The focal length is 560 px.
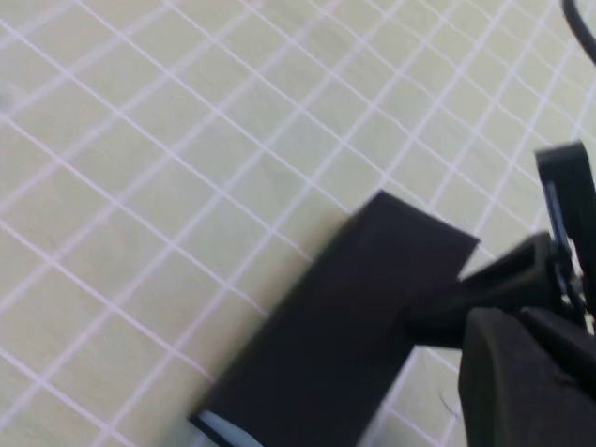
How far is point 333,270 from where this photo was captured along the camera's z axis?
294 mm

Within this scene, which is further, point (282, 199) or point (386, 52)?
point (386, 52)

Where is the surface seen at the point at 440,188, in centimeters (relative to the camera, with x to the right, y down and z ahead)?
(10.0, -2.5, 39.9)

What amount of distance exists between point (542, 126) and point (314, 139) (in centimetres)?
21.5

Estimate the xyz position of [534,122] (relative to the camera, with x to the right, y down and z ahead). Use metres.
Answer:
(0.193, -0.083, 0.470)

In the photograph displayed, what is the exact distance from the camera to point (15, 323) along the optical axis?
0.260 meters

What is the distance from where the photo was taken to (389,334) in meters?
0.288

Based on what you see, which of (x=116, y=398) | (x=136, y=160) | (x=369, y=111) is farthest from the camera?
(x=369, y=111)

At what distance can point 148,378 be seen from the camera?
27.3cm

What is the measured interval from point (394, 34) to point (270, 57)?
0.117 metres

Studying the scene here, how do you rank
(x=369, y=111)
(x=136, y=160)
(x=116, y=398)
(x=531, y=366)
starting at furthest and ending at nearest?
(x=369, y=111), (x=136, y=160), (x=116, y=398), (x=531, y=366)

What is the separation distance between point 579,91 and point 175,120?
0.370 metres

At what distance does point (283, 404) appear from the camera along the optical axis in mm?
255

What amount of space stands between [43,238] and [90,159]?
0.053 meters

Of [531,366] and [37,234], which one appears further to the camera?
[37,234]

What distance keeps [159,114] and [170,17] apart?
0.078 meters

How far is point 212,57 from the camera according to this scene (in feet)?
1.221

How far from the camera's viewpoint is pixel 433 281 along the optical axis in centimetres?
31.2

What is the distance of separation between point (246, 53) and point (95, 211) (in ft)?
0.511

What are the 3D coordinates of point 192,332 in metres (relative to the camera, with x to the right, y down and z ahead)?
(-0.054, 0.056, 0.291)

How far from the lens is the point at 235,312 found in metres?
0.304

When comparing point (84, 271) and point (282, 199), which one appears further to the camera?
point (282, 199)

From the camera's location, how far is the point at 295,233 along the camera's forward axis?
34.0 centimetres
